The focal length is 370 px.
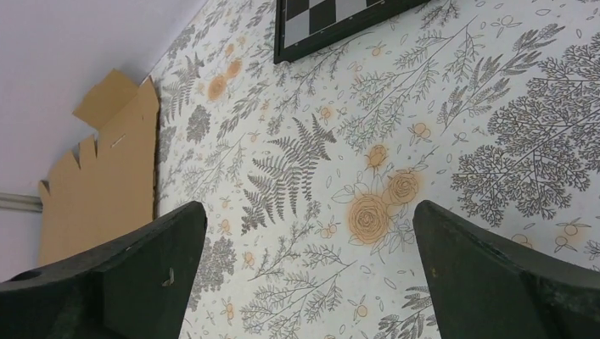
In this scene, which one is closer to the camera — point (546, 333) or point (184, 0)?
point (546, 333)

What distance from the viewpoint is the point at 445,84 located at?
0.301 meters

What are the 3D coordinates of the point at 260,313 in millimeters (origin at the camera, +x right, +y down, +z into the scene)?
(-39, 147, 377)

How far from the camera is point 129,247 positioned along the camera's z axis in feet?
0.316

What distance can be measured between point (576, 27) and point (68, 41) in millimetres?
709

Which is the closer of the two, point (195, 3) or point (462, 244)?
point (462, 244)

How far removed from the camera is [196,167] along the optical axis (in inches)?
20.13

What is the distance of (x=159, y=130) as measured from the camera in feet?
1.998

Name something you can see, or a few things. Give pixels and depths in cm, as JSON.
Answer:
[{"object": "paper box", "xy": [105, 186], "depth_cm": 69.5}]

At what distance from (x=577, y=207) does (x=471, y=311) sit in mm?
183

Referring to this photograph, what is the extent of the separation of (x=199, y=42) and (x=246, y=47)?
5.10 inches

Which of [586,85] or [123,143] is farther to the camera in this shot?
[123,143]

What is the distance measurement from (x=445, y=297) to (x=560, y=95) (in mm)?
206

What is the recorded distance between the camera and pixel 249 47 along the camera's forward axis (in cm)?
49.5

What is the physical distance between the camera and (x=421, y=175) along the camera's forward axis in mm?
298

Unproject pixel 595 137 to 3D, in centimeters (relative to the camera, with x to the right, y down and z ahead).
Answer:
(18.9, -2.0, 22.6)

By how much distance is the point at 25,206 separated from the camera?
91.3 cm

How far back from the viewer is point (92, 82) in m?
0.707
